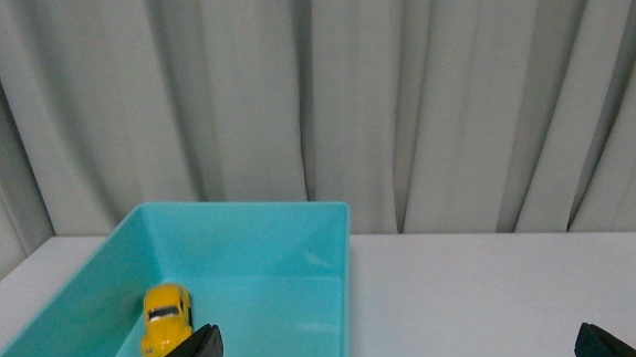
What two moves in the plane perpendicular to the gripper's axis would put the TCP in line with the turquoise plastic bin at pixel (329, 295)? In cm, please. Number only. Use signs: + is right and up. -3.6, -24.9
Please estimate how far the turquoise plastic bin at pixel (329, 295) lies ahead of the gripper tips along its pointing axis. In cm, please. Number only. 33.4
